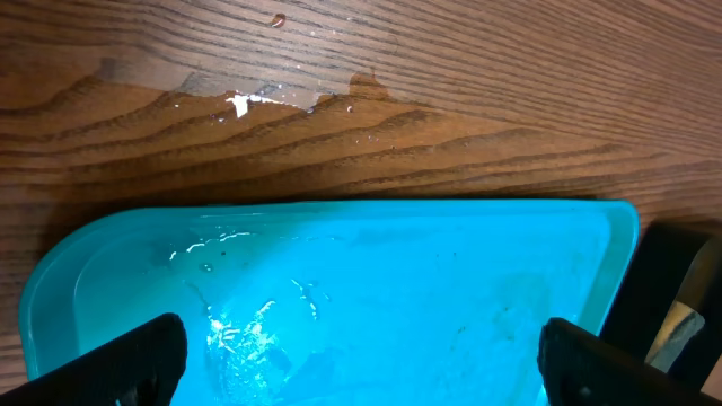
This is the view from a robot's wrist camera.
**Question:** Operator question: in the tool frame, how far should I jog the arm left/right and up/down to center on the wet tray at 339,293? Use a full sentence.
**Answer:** It's 1.4 cm to the left and 7.3 cm down in the gripper's frame.

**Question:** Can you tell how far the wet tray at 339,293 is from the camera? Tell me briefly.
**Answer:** The depth of the wet tray at 339,293 is 22.0 cm.

